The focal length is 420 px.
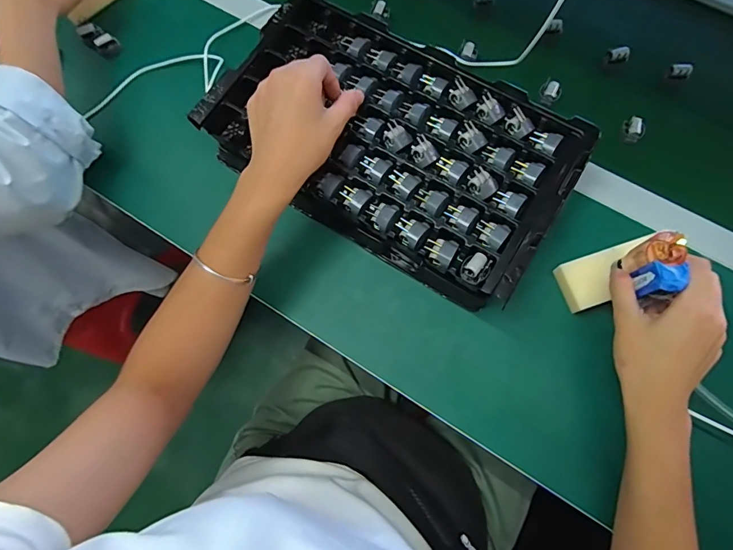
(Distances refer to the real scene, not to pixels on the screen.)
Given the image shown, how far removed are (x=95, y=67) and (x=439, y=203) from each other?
1.585 ft

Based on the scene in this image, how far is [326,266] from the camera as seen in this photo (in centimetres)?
46.5

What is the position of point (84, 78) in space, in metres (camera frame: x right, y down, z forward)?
(-0.352, -0.247, 0.539)

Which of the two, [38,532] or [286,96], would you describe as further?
[286,96]

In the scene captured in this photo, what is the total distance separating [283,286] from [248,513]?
0.760 feet

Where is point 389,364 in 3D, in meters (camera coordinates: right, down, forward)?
(0.026, 0.095, 0.447)

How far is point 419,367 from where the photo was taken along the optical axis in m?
0.44

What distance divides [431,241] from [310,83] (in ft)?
0.57

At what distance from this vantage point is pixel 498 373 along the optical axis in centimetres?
42.6

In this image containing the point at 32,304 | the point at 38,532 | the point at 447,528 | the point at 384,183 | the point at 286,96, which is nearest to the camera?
the point at 38,532

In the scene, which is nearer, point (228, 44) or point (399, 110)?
point (399, 110)

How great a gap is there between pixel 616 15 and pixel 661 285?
707 millimetres

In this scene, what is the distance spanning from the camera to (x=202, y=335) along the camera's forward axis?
389 mm

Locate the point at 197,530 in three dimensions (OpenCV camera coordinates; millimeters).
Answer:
(-97, 148, 255)

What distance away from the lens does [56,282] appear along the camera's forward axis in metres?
0.66

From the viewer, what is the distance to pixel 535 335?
16.83 inches

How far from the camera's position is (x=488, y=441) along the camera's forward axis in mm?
420

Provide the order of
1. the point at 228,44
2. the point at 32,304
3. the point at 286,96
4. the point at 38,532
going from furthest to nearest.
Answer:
the point at 32,304 > the point at 228,44 > the point at 286,96 > the point at 38,532

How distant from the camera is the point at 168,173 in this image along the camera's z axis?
588 millimetres

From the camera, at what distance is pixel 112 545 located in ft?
0.77

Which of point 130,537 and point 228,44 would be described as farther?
point 228,44

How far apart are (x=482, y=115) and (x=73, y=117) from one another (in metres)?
0.43

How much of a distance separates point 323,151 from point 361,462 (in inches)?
12.91
